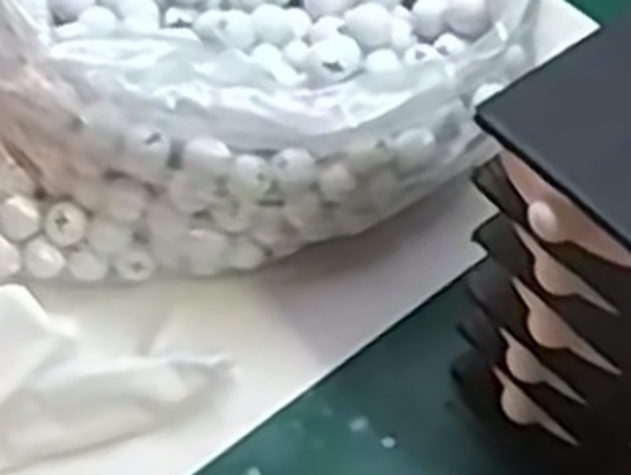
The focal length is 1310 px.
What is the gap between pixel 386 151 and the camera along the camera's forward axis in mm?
455

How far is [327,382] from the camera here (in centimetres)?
48.5

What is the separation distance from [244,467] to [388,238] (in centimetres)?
11.4

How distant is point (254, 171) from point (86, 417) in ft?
0.346

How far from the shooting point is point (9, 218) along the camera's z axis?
491 mm

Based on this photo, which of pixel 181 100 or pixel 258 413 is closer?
pixel 181 100

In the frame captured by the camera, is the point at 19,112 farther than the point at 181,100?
Yes

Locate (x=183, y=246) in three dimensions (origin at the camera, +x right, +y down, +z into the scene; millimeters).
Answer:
(-49, 4, 486)

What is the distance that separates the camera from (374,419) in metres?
0.475

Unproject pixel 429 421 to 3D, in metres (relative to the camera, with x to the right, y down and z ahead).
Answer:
(0.042, 0.067, 0.475)

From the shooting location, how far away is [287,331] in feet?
1.622

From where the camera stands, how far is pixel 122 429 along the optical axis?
18.30 inches

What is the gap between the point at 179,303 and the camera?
0.499m

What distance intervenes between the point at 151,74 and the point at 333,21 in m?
0.096

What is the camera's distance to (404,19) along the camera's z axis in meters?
0.510

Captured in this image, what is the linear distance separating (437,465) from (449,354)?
2.05 inches

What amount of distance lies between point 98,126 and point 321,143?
79 mm

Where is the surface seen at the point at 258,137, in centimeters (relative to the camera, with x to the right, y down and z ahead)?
(-1.9, -3.4, 44.6)

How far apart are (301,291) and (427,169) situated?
0.075 m

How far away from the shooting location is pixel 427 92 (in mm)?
443
